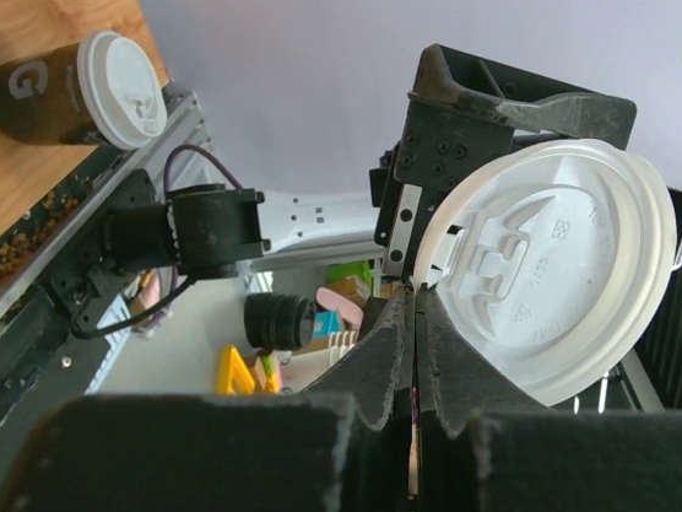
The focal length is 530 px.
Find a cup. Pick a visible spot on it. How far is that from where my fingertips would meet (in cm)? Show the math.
Where the fingertips would meet: pixel (415, 292), depth ≈ 14.9 cm
Cup: pixel (76, 95), depth ≈ 37.5 cm
Forward = object depth - fingertip depth = 37.5 - 14.9 = 22.6 cm
Right of the fingertips ≈ -24.4 cm
Down from the fingertips ≈ -11.3 cm
Total distance = √(forward² + right² + down²) = √(22.6² + (-24.4)² + (-11.3)²) = 35.1 cm
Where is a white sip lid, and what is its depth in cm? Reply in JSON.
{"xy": [550, 273], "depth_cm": 17.2}
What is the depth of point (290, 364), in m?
0.932
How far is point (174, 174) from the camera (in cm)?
67.6
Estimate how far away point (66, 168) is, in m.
0.474
